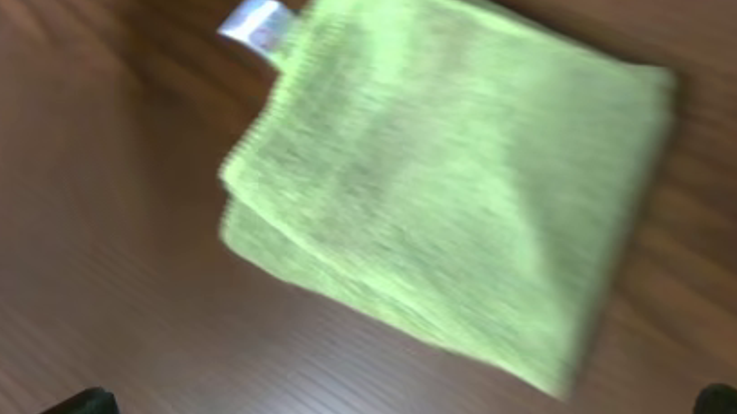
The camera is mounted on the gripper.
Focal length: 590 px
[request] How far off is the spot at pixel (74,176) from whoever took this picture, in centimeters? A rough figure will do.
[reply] It's 31 cm away.
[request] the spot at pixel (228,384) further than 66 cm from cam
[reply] no
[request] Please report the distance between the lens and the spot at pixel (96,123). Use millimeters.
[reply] Maybe 309 mm.
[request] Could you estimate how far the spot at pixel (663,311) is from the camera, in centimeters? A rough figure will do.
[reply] Around 22 cm.
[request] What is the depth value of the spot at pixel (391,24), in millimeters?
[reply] Roughly 224 mm.
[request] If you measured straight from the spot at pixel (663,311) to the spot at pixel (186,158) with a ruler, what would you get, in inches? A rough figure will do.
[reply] About 9 in, straight-line.
